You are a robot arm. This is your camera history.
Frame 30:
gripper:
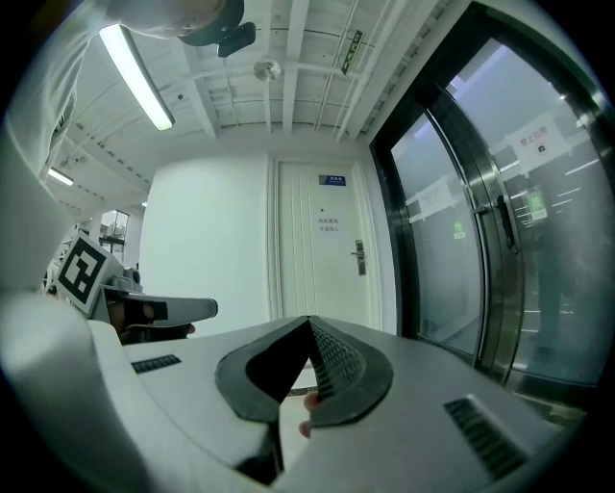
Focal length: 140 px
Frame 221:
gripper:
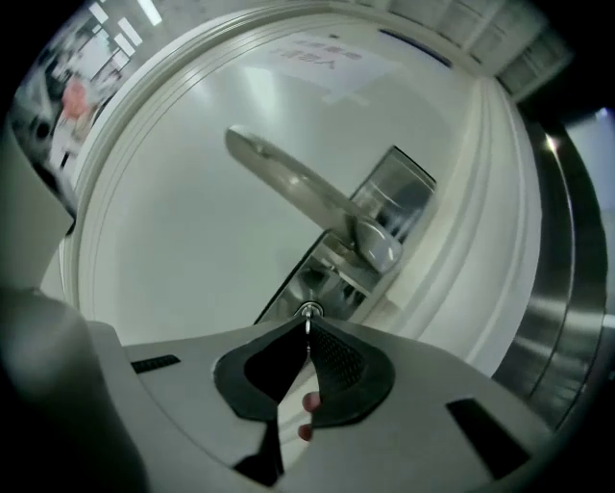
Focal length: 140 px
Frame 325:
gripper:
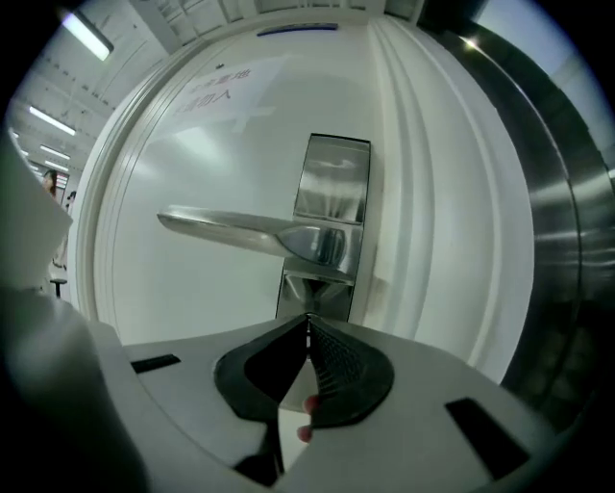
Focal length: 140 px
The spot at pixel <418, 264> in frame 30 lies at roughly 1.17m from the camera.
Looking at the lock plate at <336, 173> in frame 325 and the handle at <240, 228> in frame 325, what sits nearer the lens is the handle.
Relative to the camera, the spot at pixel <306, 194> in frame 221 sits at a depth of 0.07m.
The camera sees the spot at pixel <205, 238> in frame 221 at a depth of 0.14m.
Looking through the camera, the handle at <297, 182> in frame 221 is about 0.07m away.
